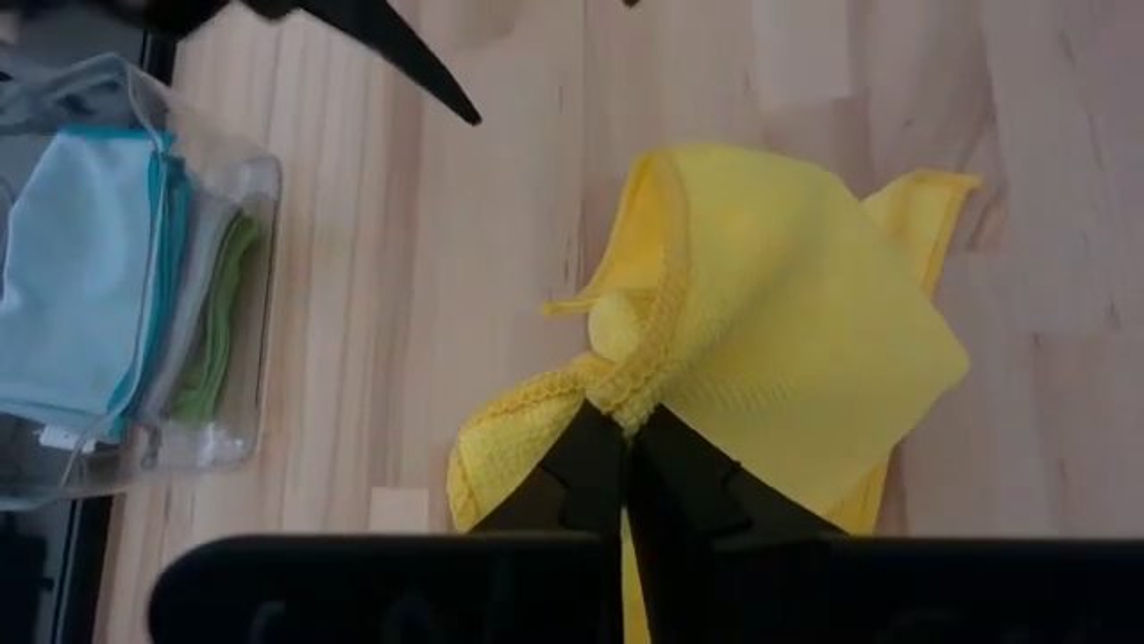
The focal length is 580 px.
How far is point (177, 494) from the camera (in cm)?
40.5
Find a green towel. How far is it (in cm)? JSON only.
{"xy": [197, 399], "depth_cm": 39.0}
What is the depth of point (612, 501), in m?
0.066
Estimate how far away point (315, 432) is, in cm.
36.4
